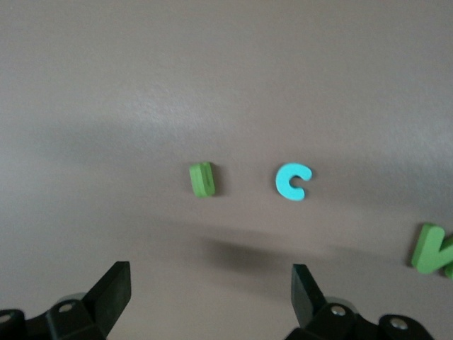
**Question:** Give the up/down error between the gripper's forward axis and the green block at column 202, row 178, measured in the wrist camera view. Report lengths in centimeters.
**Answer:** 5.6 centimeters up

**Question:** Could you tell me how far to the left or right the green block at column 202, row 178 is from the fingers, in centimeters?
**Answer:** 0.8 centimeters left

**Question:** Teleop check — nudging the hand 1 centimeter forward, would it still be short of the green block at column 202, row 178? (yes/no)
**Answer:** yes

